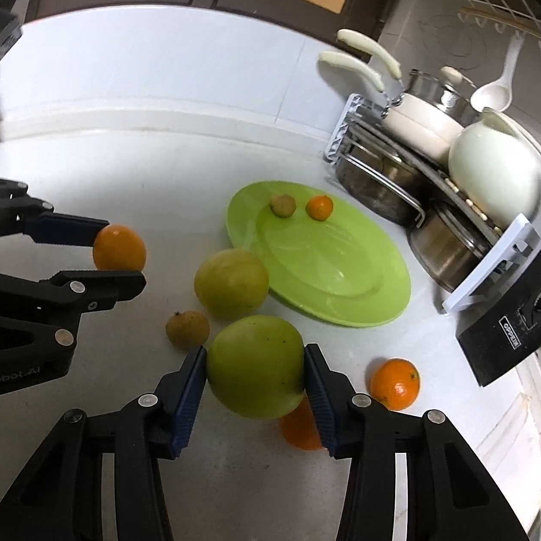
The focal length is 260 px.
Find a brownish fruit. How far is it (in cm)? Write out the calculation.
Pixel: (187, 329)
Edge pixels: (167, 337), (208, 320)
Size in pixels = sqrt((208 - 167)^2 + (337 - 320)^2) = 44 px
Physical size ≈ 2.9 cm
Distance = focal length * physical size / size in pixels = 260 * 2.9 / 44 = 17.1 cm
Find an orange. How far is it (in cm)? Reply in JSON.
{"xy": [300, 432], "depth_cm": 12.7}
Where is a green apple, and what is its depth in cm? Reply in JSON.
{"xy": [255, 365], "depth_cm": 9.8}
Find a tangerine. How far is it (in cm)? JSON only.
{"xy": [395, 383], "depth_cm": 16.2}
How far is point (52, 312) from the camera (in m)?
0.07
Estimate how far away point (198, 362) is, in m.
0.10
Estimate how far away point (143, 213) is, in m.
0.25
